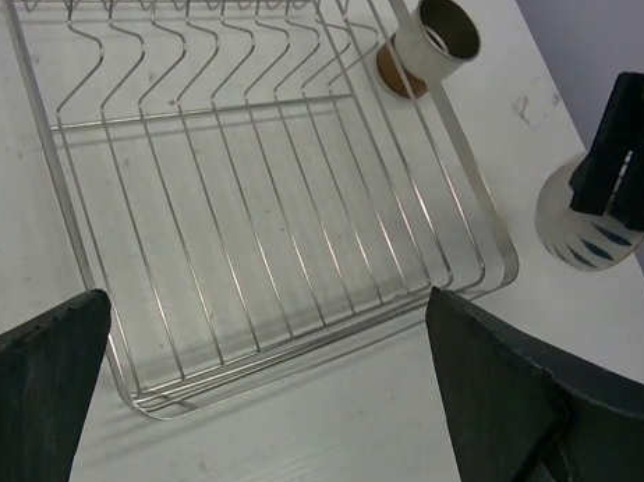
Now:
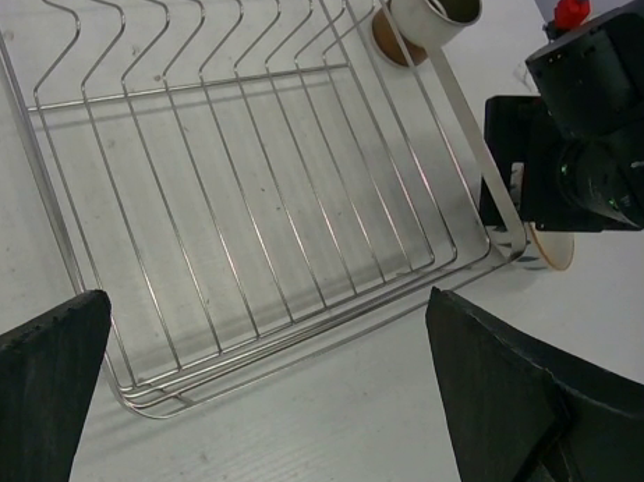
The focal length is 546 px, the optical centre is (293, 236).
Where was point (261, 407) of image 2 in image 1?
[260, 419]
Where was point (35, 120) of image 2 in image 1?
[57, 138]
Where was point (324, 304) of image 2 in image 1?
[323, 322]
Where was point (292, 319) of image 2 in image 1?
[292, 335]
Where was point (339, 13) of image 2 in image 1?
[345, 46]
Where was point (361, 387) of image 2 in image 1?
[357, 405]
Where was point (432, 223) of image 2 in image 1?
[430, 248]
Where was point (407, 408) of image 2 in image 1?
[402, 427]
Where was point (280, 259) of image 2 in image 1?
[283, 278]
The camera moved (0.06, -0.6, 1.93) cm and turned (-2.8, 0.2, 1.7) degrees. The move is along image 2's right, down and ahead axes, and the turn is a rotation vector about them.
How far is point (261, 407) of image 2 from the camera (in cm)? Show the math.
Match in image 1: (260, 419)
Lens distortion: small
Corrected for the turn = (260, 419) rotated by (2.8, -0.2, -1.7) degrees = (264, 391)
Disparity in y = 391 - 407 = -16 px
Pixels from centre = 391 - 236 = 155 px
Depth = (focal length * move down - pixels from centre * move ahead) / disparity = (546 * (-0.6) - 155 * 1.93) / (-16) = (-327.6 - 299.15) / (-16) = -626.75 / (-16) = 39.2 cm
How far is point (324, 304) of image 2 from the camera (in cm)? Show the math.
Match in image 1: (323, 322)
Lens distortion: small
Corrected for the turn = (323, 322) rotated by (2.8, -0.2, -1.7) degrees = (323, 294)
Disparity in y = 294 - 304 = -10 px
Pixels from centre = 294 - 236 = 58 px
Depth = (focal length * move down - pixels from centre * move ahead) / disparity = (546 * (-0.6) - 58 * 1.93) / (-10) = (-327.6 - 111.94) / (-10) = -439.54 / (-10) = 44.0 cm
